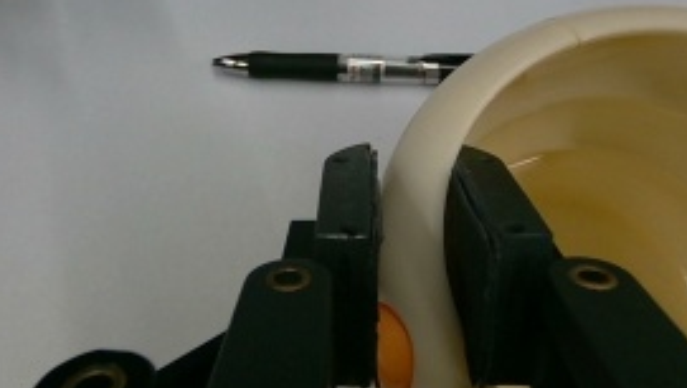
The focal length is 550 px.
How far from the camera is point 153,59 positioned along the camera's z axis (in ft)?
0.793

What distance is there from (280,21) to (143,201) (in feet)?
0.329

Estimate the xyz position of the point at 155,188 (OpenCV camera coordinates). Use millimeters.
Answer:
(-74, -2, 220)

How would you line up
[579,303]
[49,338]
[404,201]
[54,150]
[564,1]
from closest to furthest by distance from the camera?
[579,303] → [404,201] → [49,338] → [54,150] → [564,1]

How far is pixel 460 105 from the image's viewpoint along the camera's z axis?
0.095 m

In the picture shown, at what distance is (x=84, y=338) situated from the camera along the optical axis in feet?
0.656

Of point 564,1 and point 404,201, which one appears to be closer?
point 404,201

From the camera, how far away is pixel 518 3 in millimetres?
254

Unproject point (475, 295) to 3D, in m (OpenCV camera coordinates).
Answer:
(0.018, 0.014, 0.075)

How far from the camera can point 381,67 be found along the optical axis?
229mm

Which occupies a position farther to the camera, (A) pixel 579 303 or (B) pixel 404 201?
(B) pixel 404 201

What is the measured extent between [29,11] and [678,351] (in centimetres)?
28.2

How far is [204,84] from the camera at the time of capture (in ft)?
0.777

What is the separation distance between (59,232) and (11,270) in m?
0.021

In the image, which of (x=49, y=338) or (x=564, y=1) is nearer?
(x=49, y=338)

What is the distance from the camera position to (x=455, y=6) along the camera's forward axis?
253 millimetres

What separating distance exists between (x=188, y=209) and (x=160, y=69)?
67 mm

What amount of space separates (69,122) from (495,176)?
202mm

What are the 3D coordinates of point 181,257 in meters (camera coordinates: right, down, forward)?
(-0.060, 0.023, 0.210)

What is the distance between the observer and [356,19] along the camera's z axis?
0.250 m

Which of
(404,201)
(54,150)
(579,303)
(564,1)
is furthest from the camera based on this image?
(564,1)

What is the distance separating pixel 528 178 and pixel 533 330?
4.05 inches

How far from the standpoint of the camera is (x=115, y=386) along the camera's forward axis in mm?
58
